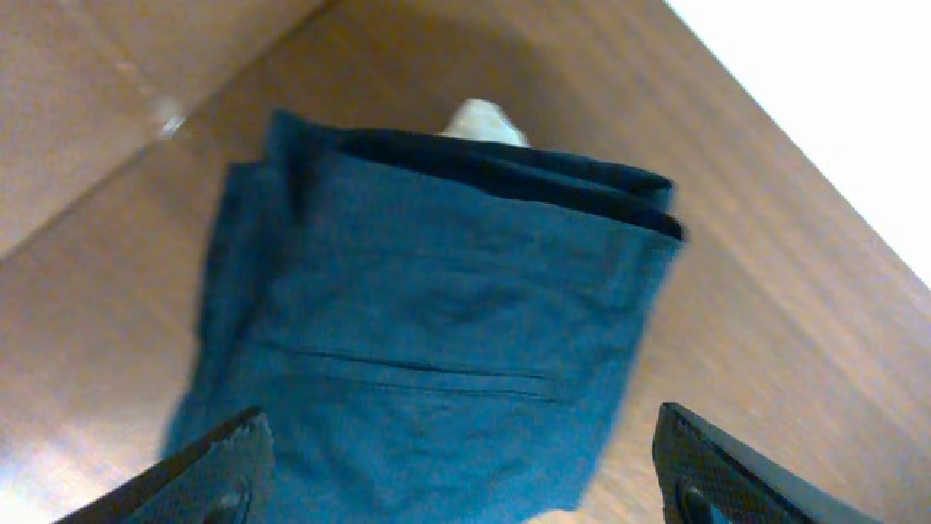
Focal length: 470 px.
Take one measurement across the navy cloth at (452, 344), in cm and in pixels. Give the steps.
Real span ~ 29.3 cm
Edges: (202, 293), (626, 380)
Apparent span = sqrt((626 - 202)**2 + (380 - 293)**2) = 433 px
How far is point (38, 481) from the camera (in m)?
0.303
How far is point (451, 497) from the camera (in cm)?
28.1
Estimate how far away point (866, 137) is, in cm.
42.6
